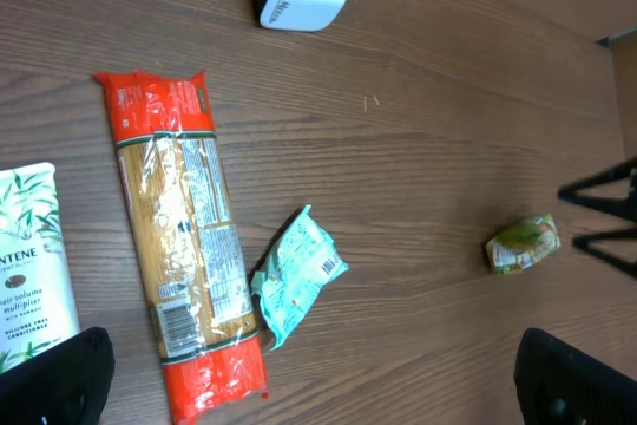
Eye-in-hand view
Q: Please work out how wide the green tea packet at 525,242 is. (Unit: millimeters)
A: 59 mm.
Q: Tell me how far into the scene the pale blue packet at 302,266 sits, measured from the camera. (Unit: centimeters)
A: 37.3 cm.
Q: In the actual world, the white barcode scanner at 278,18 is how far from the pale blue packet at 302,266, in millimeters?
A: 256 mm.
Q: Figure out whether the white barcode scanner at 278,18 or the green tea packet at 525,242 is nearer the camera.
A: The white barcode scanner.
